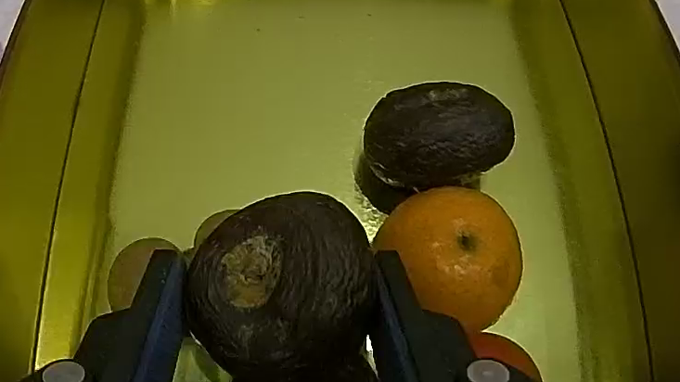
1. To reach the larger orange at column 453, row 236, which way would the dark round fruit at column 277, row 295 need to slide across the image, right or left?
right
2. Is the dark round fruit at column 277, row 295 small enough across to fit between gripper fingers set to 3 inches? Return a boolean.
True
